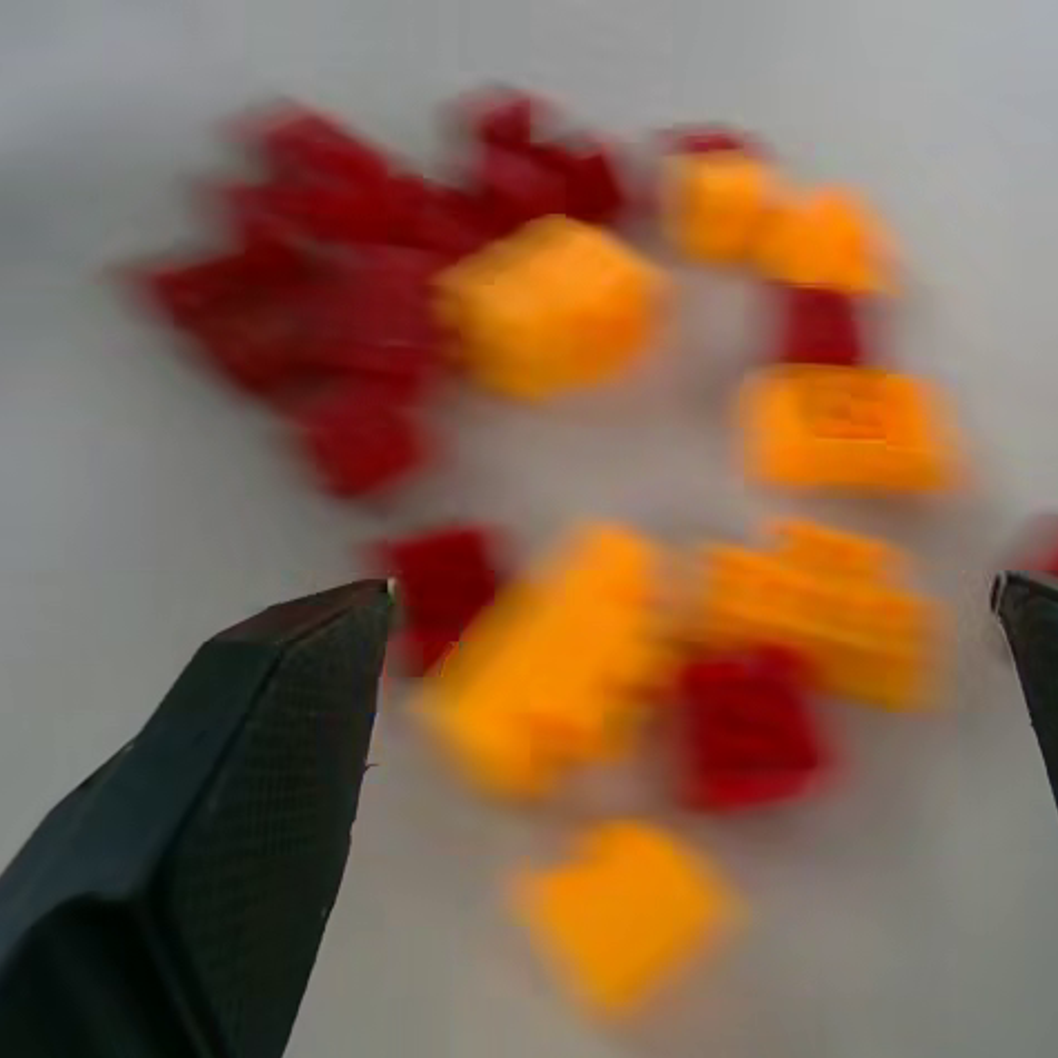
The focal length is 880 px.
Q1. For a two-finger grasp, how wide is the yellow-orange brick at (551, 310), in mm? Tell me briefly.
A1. To fit around the yellow-orange brick at (551, 310), the fingers should spread 57 mm.

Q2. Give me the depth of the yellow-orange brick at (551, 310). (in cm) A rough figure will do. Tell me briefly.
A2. Seen from the camera, the yellow-orange brick at (551, 310) lies at a depth of 23 cm.

